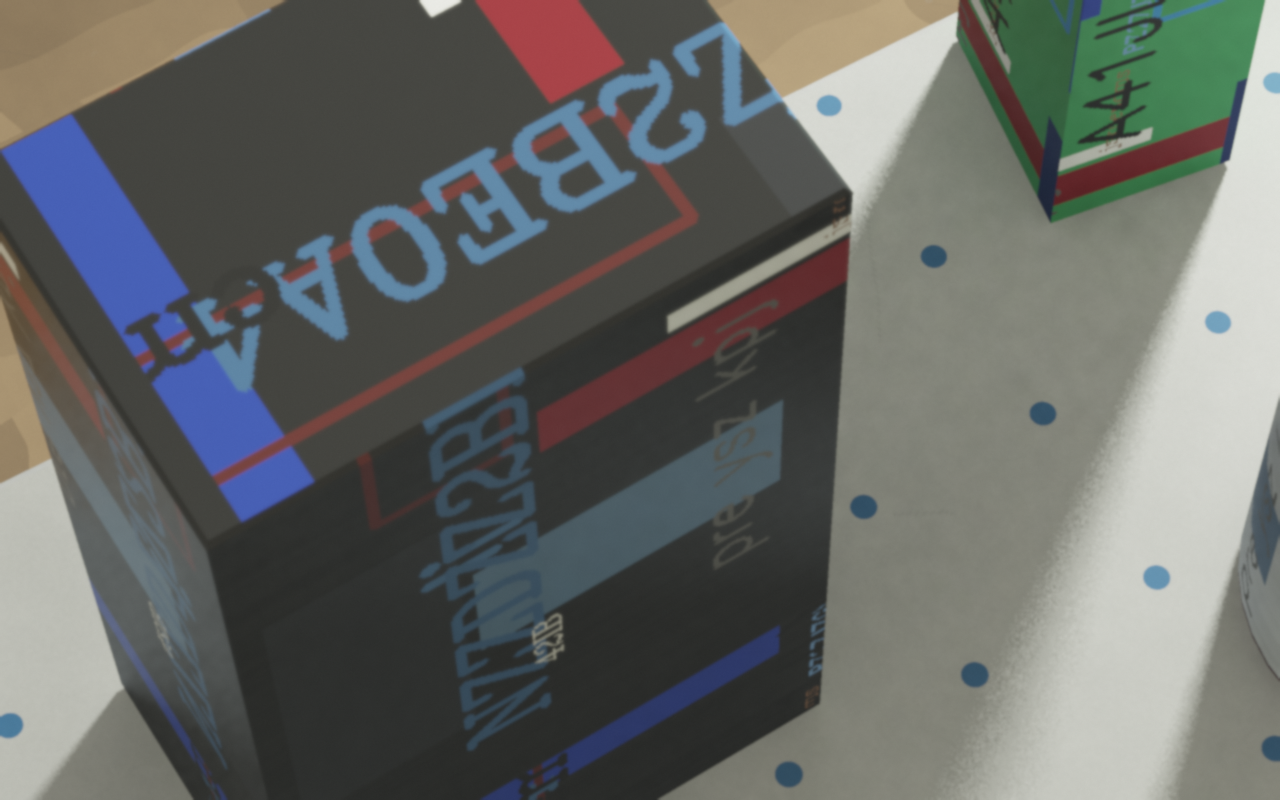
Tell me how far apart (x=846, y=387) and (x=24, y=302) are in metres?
0.194

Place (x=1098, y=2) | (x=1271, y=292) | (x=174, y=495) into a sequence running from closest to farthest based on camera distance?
(x=174, y=495), (x=1098, y=2), (x=1271, y=292)

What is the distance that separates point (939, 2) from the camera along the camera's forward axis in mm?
1538

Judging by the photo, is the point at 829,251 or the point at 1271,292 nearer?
the point at 829,251

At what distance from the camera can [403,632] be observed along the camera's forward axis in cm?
53.9

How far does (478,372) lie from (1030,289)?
0.209 metres

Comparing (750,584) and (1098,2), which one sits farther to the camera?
(1098,2)

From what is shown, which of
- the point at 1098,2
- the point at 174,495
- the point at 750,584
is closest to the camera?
the point at 174,495

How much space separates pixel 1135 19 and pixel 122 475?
0.201m

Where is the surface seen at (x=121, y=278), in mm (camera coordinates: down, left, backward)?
(-15, 64, -505)

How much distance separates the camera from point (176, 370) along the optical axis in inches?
19.64

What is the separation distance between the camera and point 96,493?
557 mm

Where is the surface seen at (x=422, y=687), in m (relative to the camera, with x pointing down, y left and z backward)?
(0.039, 0.030, -0.557)

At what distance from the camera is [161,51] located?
1.532 metres

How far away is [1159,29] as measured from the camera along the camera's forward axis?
2.131ft

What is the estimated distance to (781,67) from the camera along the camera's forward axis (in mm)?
1525

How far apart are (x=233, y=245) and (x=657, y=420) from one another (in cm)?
6.2

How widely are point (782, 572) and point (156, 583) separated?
3.93 inches

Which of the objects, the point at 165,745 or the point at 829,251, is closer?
the point at 829,251

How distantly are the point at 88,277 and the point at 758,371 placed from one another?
0.298 ft

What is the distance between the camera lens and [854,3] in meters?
1.538

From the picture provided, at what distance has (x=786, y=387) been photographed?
546mm

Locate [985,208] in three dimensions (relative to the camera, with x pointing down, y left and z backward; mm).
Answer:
(-33, -59, -696)
